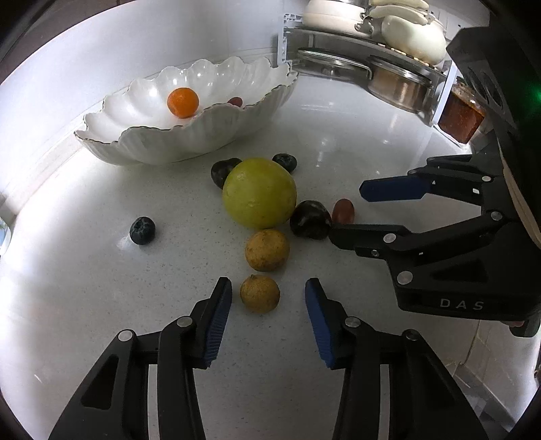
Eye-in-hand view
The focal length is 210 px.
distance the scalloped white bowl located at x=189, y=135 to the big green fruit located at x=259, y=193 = 77 mm
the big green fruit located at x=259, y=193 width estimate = 47 mm
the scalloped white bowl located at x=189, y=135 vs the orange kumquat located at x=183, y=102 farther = the orange kumquat
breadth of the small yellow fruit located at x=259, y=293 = 22 mm
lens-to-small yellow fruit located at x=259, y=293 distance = 108 mm
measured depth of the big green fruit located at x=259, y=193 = 120 mm
